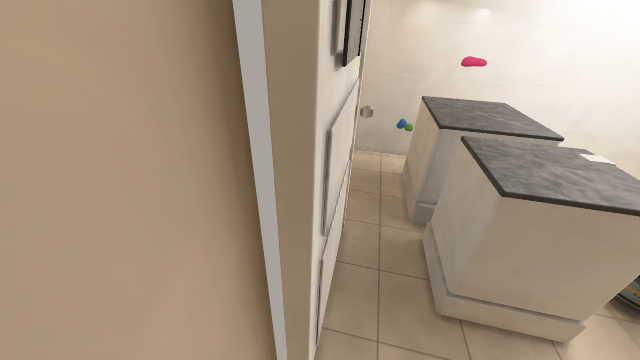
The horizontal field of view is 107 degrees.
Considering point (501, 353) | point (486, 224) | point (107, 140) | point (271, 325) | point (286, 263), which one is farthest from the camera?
point (501, 353)

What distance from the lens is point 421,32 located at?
7.914 feet

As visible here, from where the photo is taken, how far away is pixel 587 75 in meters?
2.303

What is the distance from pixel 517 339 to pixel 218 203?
5.615 feet

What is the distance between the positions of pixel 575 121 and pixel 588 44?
737 mm

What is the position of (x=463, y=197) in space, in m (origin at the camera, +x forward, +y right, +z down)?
(1.259, 0.751, 0.092)

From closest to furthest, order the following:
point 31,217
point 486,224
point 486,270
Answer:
point 31,217, point 486,224, point 486,270

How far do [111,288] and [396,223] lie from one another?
199.5 cm

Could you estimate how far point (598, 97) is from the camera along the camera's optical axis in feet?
7.777

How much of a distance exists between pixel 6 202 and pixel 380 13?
2.930m

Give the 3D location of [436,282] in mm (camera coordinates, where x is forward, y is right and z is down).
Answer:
(1426, 691, 608)

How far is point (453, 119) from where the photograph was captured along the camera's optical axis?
1673mm

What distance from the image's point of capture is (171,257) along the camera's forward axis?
0.265 meters

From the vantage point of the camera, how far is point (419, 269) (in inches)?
63.89

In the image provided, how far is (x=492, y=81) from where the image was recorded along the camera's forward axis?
249.3 centimetres

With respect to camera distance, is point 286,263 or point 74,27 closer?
point 74,27

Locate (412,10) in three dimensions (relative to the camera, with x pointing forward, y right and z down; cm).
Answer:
(233.9, 90.0, -164.8)

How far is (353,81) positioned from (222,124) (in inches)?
32.42

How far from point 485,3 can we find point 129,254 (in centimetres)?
309.8

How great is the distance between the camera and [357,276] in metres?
1.558

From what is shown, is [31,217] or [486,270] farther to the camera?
[486,270]

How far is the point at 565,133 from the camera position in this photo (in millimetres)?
2590

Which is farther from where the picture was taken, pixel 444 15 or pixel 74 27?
pixel 444 15
